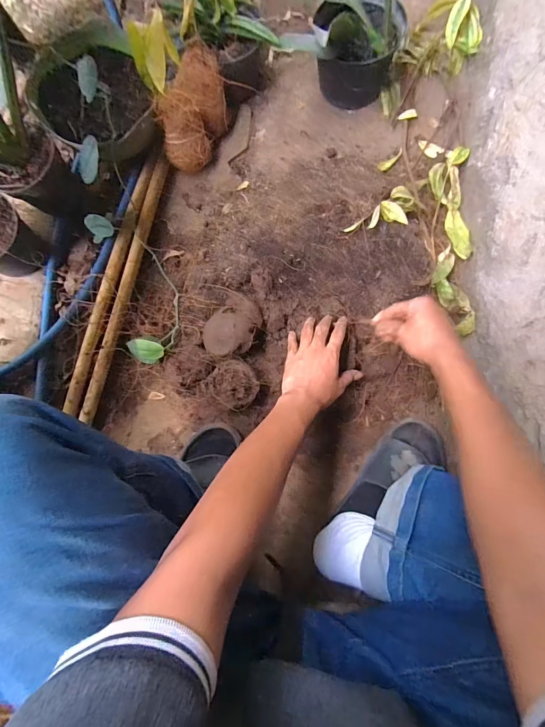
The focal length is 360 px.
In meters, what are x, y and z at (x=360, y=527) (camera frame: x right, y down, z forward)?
(0.115, 0.214, 0.468)

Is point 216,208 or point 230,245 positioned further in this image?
point 216,208

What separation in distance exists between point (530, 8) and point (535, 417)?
596 mm

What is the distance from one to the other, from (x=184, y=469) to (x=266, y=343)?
23.4 cm

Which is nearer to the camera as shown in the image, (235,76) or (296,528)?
(296,528)

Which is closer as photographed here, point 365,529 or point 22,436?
point 22,436

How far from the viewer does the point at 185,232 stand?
0.660 metres

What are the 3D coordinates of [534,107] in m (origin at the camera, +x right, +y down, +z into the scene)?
(0.354, -0.346, 0.484)

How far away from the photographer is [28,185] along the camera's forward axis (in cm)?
57.5

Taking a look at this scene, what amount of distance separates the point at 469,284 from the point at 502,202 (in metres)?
0.125

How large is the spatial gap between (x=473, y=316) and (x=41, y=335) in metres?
0.733

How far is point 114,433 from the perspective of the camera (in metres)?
0.624

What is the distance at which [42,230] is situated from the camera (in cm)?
70.1

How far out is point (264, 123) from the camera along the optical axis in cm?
67.7

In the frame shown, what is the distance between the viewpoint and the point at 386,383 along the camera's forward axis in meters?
0.578

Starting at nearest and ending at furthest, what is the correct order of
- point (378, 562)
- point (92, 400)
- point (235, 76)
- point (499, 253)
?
point (378, 562), point (499, 253), point (92, 400), point (235, 76)

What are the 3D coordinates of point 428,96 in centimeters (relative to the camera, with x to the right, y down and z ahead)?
(28.9, -49.4, 66.4)

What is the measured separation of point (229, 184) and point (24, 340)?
47.2 centimetres

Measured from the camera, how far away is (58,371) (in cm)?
63.1

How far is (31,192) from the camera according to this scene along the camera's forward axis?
583mm

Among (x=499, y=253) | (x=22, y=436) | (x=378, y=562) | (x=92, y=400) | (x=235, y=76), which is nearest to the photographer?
(x=22, y=436)

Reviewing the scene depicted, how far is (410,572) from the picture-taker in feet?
1.286

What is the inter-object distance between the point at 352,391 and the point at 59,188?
606mm
